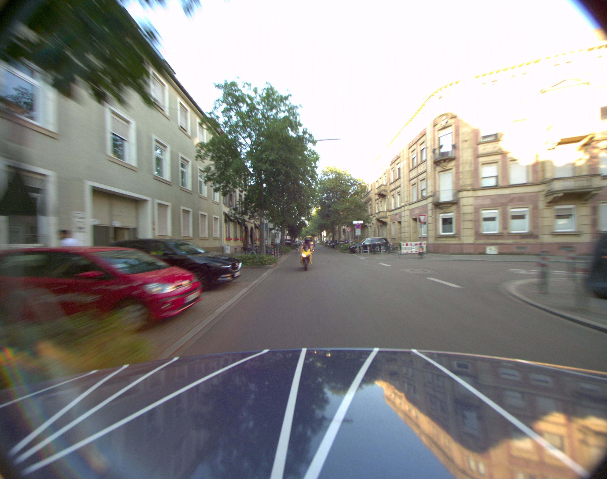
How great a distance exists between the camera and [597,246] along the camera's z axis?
5.11 meters

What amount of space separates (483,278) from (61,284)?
12252 mm

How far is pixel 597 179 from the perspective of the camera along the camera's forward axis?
520 inches

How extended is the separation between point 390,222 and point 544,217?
14.5 metres

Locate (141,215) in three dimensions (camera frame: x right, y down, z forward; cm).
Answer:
(-892, -141, 1162)

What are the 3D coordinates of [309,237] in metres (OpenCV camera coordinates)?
(1.90, -1.72, 77.55)

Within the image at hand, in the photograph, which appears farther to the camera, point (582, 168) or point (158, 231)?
point (582, 168)

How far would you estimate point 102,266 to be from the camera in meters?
3.92

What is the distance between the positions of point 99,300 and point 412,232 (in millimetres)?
24341

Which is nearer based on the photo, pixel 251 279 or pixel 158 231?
pixel 251 279

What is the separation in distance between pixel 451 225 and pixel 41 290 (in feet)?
85.0

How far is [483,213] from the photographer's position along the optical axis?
1649cm

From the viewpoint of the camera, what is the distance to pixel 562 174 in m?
14.7

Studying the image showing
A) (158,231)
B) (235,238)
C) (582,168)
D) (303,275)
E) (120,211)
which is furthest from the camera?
(235,238)

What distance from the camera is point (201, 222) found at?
58.1ft

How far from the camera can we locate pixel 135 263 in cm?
482

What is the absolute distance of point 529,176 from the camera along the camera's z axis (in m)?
15.3

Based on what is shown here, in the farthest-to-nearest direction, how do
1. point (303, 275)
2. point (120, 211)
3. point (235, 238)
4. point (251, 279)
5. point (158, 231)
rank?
point (235, 238) > point (158, 231) > point (120, 211) > point (303, 275) > point (251, 279)

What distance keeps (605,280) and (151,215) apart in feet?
55.9

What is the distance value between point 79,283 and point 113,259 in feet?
2.30

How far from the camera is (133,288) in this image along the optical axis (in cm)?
365

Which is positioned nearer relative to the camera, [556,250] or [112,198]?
[112,198]

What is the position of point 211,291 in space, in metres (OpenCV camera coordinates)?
(-3.18, 1.69, 7.24)
